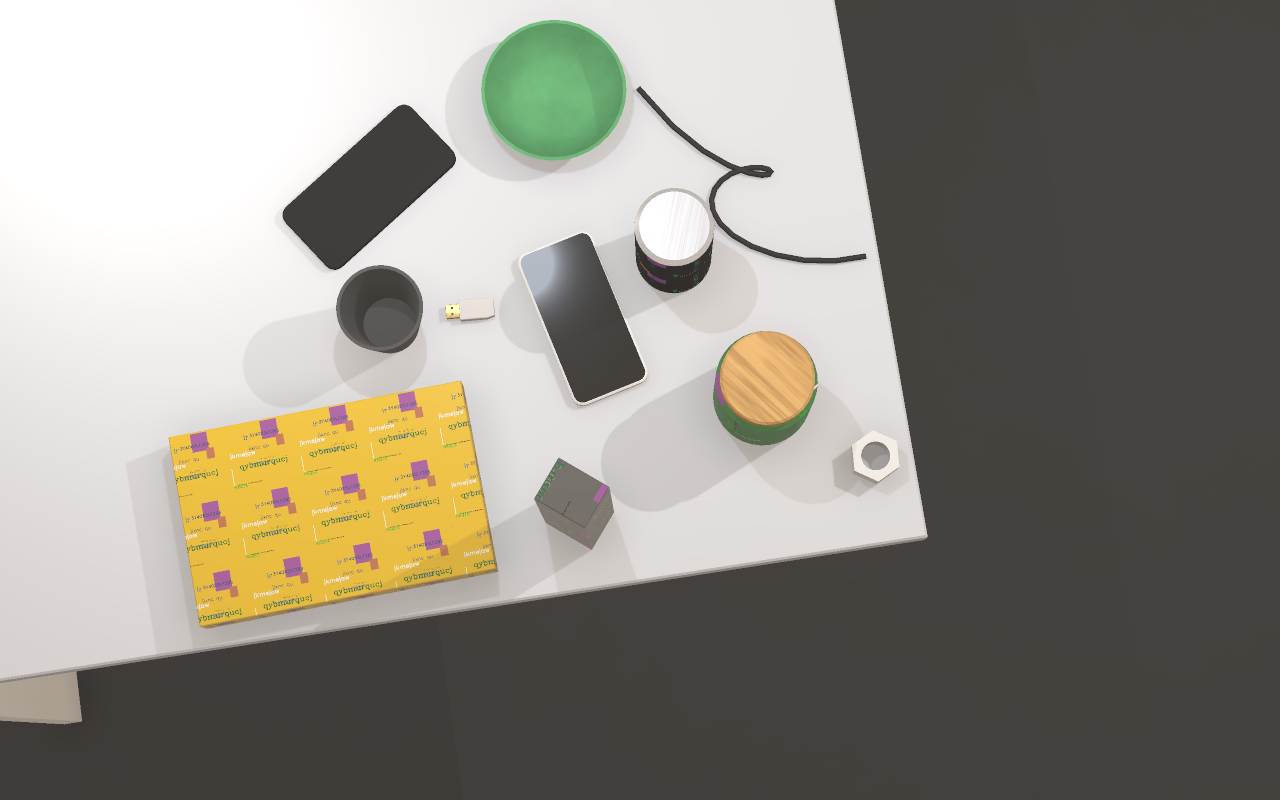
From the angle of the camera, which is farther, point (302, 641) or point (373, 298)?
point (302, 641)

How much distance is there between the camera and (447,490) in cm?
197.5

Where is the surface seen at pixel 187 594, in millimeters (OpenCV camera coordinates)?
(-388, 167, 1998)

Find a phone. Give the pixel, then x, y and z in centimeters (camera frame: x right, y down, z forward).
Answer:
[369, 187], at (-23.7, -18.6, 204.2)

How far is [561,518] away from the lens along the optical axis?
1.851 m

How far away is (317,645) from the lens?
2.650m

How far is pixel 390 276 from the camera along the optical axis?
197.8 centimetres

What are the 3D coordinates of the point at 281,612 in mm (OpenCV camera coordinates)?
(-304, 180, 1976)

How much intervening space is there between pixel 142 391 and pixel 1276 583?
1.333 meters

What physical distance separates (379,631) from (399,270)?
0.789 metres

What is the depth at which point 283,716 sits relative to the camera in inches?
103.84

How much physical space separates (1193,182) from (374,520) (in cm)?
120.5

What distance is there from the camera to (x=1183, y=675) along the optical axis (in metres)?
2.636

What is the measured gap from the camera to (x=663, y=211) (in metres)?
1.920

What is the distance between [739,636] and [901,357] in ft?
1.224

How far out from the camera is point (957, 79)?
2.744m

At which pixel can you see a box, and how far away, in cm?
(332, 505), 197.4 cm

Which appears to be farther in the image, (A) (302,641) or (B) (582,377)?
(A) (302,641)
